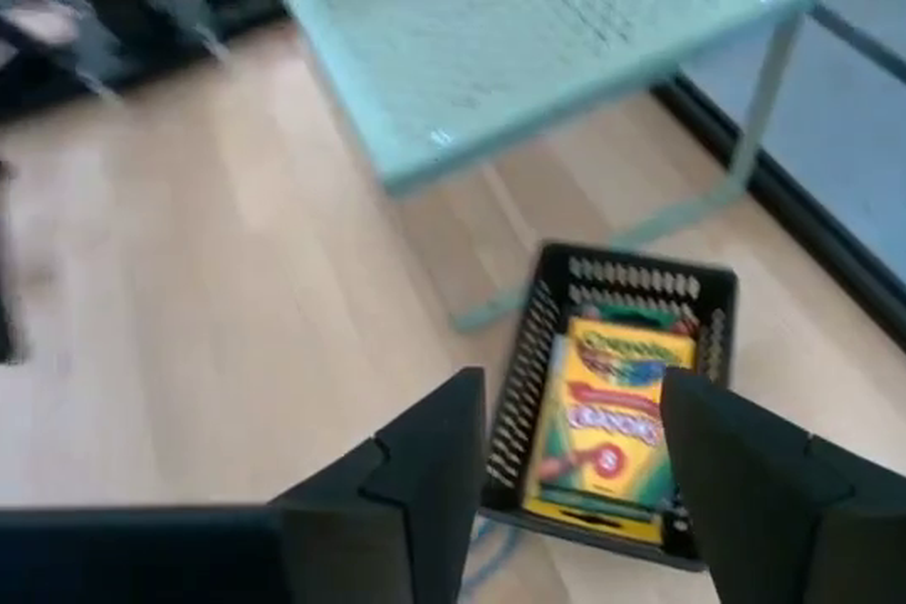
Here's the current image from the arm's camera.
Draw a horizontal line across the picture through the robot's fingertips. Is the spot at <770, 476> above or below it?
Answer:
In the picture, the spot at <770, 476> is below the robot's fingertips.
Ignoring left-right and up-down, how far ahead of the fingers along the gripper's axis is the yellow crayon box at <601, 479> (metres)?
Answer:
Around 0.136 metres to go.
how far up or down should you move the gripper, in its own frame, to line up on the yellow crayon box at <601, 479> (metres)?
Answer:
In the gripper's frame, the vertical correction needed to align with the yellow crayon box at <601, 479> is 0.130 metres down.
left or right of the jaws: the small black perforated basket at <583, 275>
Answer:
Should be right.
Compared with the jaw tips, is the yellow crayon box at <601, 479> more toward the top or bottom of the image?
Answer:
The yellow crayon box at <601, 479> is closer to the bottom edge than the jaw tips.
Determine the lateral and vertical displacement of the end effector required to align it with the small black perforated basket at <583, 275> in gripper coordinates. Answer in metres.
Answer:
Go 0.021 metres to the right and 0.046 metres down.
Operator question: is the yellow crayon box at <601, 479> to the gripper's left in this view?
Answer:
nope
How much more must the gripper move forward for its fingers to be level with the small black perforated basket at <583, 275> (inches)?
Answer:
8.5 inches ahead.
